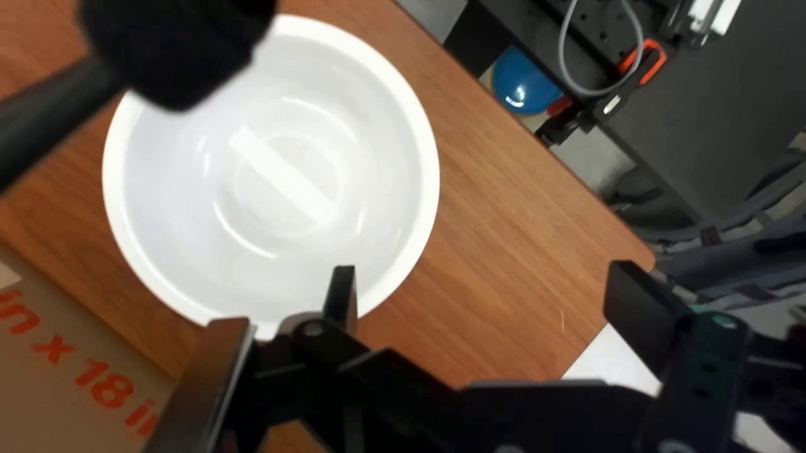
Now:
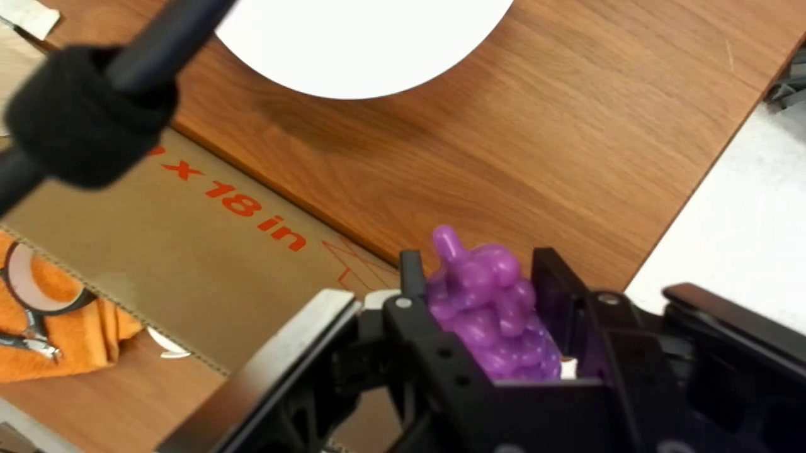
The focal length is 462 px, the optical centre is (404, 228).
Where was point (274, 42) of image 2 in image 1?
[181, 258]
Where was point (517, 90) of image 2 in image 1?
[398, 317]
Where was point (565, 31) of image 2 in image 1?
[444, 277]
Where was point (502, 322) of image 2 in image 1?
out of view
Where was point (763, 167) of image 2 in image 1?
hidden
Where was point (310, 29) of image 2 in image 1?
[220, 238]
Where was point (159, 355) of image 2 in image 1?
out of view
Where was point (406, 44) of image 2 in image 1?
[307, 270]
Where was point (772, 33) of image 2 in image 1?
[593, 310]
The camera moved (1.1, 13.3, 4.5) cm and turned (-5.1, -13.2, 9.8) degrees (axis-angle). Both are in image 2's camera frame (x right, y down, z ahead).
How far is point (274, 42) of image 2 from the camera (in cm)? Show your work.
Same point in image 1: (181, 258)
Lens distortion: small
Without the rotation = (181, 258) rotated by (5.1, 13.2, -9.8) degrees = (305, 242)
Parallax in y = 242 - 42 = 200 px
Pixels from centre = 242 - 228 = 14 px
Depth = (focal length * move down - pixels from centre * move ahead) / parallax = (462 * 13.3 - 14 * 4.5) / 200 = (6144.6 - 63) / 200 = 6081.6 / 200 = 30.4 cm
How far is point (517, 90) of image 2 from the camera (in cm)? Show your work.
Same point in image 1: (398, 317)
Lens distortion: small
Without the rotation = (398, 317) rotated by (5.1, 13.2, -9.8) degrees = (517, 267)
Parallax in y = 267 - 90 = 177 px
Pixels from centre = 267 - 228 = 39 px
Depth = (focal length * move down - pixels from centre * move ahead) / parallax = (462 * 13.3 - 39 * 4.5) / 177 = (6144.6 - 175.5) / 177 = 5969.1 / 177 = 33.7 cm
